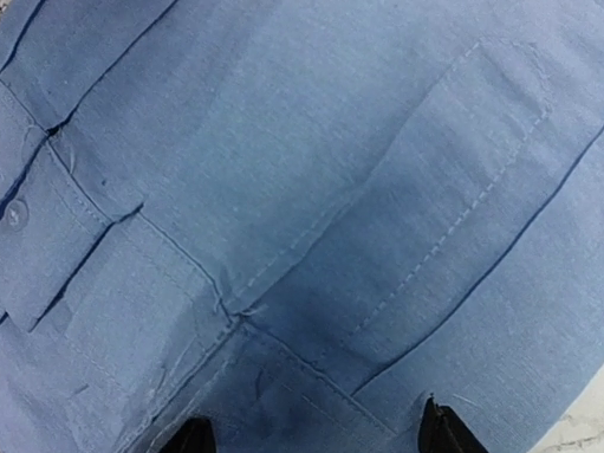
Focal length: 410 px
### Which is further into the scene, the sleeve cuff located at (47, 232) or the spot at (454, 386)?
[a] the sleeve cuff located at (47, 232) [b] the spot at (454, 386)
[a] the sleeve cuff located at (47, 232)

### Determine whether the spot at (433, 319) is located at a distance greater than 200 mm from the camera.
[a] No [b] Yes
[a] No

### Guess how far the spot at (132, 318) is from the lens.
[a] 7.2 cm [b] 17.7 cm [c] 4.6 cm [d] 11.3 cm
[d] 11.3 cm

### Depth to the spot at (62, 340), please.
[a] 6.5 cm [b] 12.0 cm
[b] 12.0 cm

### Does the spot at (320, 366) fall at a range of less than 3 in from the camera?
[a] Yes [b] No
[b] No

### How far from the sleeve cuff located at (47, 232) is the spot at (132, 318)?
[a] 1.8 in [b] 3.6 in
[a] 1.8 in

